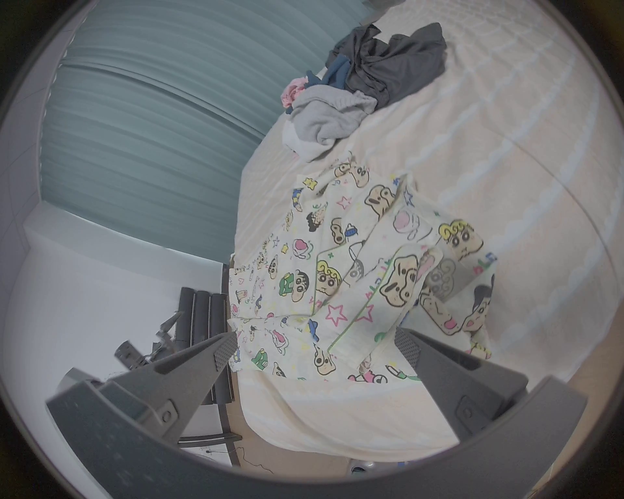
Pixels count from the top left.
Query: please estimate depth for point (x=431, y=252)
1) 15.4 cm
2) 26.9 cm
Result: 1
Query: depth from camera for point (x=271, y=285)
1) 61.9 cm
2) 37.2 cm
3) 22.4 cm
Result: 2
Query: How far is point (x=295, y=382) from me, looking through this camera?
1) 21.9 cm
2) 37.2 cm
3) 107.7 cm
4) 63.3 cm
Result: 1
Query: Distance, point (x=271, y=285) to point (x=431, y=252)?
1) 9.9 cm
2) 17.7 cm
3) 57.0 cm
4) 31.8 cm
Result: 4
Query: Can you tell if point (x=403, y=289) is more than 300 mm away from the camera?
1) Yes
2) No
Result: 2
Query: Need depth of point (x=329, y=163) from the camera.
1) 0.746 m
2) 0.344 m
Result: 2
